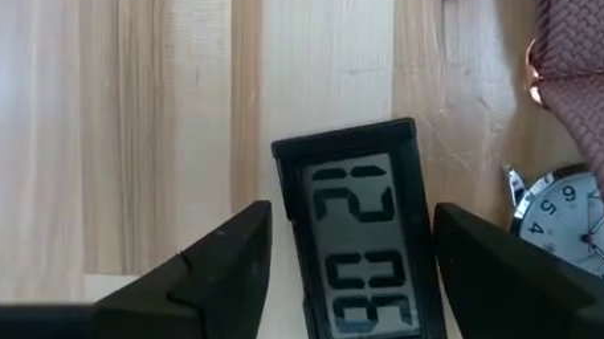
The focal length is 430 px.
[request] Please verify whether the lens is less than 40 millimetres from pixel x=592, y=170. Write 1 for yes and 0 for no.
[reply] 0
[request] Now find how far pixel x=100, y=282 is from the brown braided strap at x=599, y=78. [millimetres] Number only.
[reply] 141
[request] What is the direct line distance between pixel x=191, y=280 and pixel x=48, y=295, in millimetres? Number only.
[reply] 86
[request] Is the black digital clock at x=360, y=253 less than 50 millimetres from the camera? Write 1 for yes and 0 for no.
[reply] 0
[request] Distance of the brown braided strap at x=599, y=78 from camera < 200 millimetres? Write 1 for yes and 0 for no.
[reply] 1
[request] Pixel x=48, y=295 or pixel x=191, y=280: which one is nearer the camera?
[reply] pixel x=191, y=280
